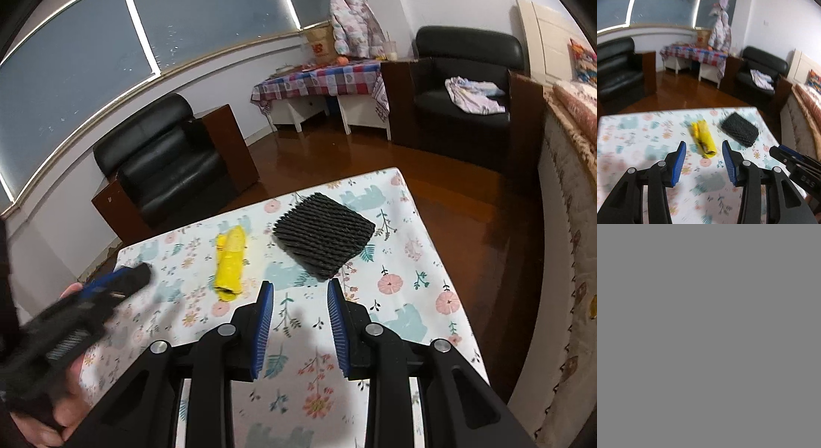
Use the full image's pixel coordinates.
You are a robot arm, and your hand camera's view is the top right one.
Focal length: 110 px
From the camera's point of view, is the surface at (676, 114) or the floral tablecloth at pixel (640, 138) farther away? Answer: The surface at (676, 114).
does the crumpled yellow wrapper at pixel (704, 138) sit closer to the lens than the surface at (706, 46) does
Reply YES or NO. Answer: YES.
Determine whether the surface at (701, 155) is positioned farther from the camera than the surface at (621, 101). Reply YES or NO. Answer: NO.
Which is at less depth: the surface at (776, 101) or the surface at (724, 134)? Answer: The surface at (724, 134).
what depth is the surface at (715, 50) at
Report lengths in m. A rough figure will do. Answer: Around 1.58 m.
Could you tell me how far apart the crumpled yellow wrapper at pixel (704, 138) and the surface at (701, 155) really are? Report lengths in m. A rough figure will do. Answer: Around 0.04 m.
